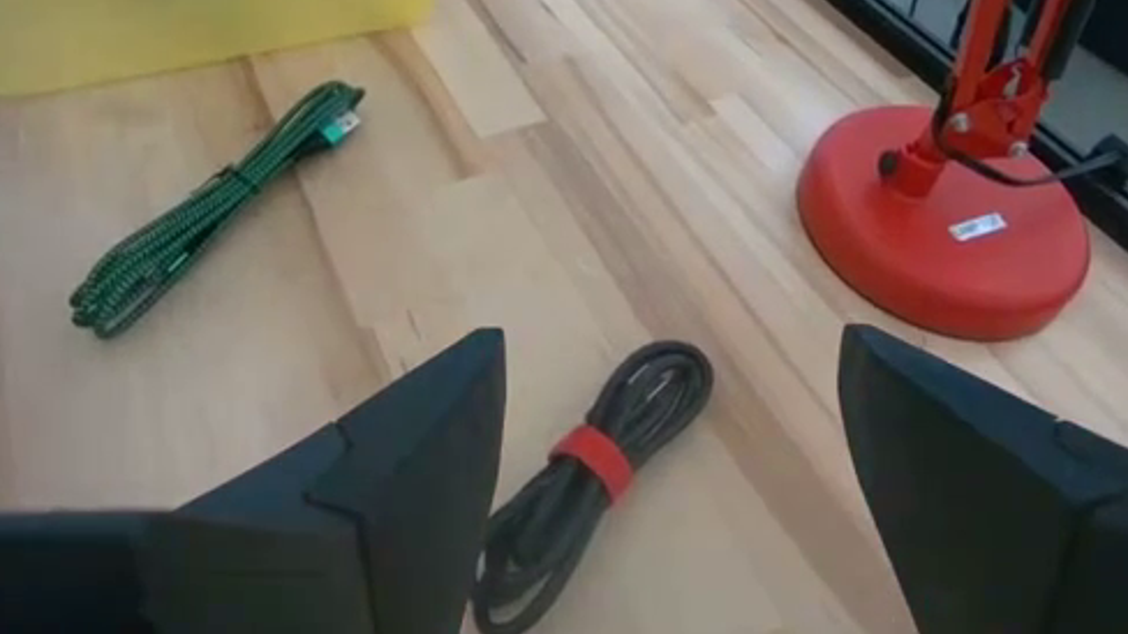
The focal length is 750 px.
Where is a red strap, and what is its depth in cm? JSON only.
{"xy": [585, 443], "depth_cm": 26.3}
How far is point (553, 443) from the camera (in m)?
0.290
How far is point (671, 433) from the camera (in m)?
0.287
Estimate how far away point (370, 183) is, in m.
0.367
